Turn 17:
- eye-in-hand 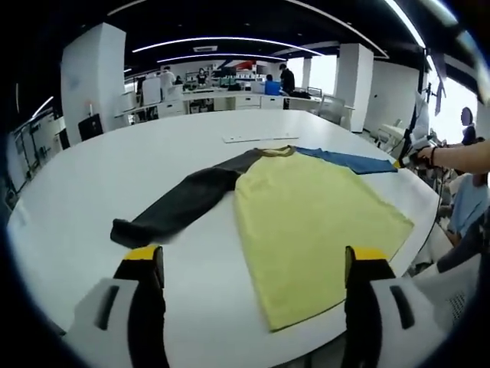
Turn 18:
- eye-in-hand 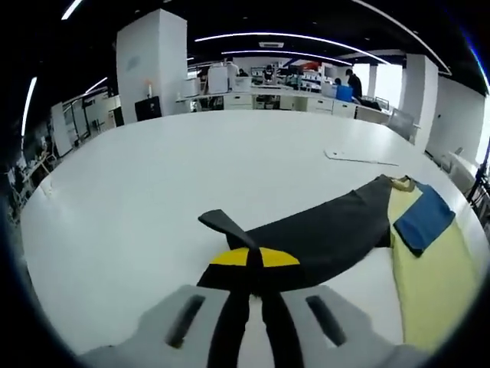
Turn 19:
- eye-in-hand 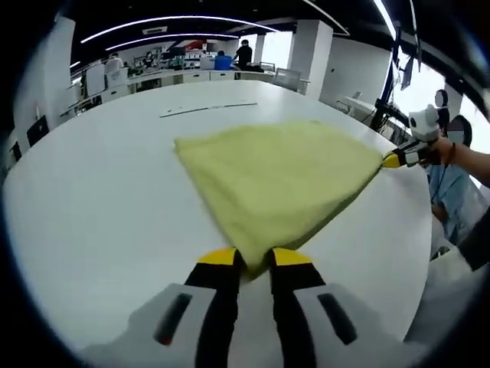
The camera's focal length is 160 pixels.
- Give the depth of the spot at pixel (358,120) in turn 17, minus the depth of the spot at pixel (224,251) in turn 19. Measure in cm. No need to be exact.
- 350cm
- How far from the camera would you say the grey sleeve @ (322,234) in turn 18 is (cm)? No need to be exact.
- 20cm
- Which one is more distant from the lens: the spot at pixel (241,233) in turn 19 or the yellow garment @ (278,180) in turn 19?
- the yellow garment @ (278,180) in turn 19
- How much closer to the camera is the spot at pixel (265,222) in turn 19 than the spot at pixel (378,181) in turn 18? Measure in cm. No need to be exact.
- 16cm
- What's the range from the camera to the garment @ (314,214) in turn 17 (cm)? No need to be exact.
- 28cm
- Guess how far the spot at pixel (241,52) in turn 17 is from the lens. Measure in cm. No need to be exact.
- 515cm
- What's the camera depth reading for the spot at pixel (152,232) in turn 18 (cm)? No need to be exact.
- 21cm
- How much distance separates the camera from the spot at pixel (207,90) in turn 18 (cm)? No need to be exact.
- 204cm
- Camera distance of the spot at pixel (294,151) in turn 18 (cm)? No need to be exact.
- 43cm
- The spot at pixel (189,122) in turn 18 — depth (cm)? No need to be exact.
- 72cm
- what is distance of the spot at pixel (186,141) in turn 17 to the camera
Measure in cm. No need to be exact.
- 56cm
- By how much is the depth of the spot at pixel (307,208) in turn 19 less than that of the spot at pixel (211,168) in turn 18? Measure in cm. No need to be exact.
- 20cm
